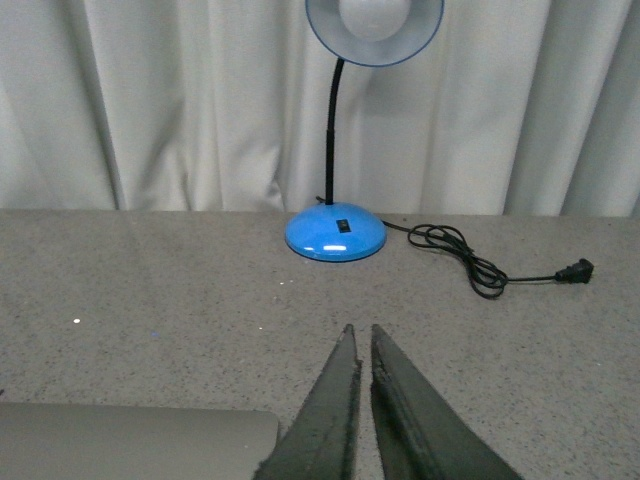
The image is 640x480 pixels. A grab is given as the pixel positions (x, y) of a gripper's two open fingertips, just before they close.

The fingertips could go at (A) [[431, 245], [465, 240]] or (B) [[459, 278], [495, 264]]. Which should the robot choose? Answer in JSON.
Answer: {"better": "B", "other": "slips"}

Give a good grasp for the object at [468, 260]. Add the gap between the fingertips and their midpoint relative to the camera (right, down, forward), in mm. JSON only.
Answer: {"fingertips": [[453, 268], [503, 267]], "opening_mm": 65, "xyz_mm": [203, 30, 511]}

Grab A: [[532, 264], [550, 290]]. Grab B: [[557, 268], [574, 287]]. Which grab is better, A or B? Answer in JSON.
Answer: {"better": "B", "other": "misses"}

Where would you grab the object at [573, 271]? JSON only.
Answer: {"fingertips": [[560, 263], [584, 289]]}

